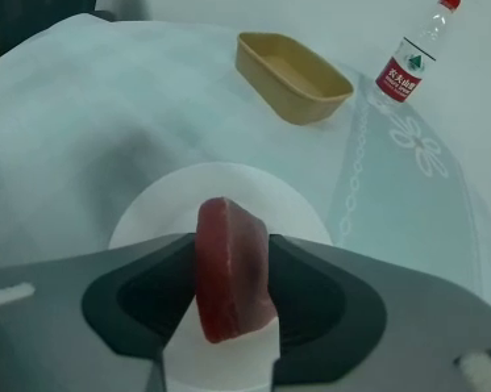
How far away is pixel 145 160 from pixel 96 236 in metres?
0.07

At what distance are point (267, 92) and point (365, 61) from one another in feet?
1.09

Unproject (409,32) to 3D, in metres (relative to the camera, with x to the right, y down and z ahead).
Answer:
(0.354, -0.311, 0.252)

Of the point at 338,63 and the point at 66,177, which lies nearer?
the point at 66,177

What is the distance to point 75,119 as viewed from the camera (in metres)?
0.15

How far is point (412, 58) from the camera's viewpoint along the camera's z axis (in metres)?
0.20

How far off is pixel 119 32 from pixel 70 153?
267mm

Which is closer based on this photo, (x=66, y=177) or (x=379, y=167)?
(x=66, y=177)

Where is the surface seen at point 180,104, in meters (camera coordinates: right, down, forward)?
(-0.073, -0.100, 0.199)

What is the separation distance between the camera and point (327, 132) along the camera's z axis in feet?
0.78

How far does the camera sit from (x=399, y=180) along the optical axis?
0.23 meters

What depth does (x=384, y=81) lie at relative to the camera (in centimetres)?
25.7

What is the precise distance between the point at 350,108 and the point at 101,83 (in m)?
0.36

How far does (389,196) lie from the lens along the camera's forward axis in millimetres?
216

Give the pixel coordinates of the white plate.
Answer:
[210, 193]

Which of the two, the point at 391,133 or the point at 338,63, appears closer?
the point at 391,133

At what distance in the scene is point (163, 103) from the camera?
0.634 ft

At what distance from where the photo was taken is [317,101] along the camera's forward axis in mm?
190

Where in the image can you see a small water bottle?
(415,53)
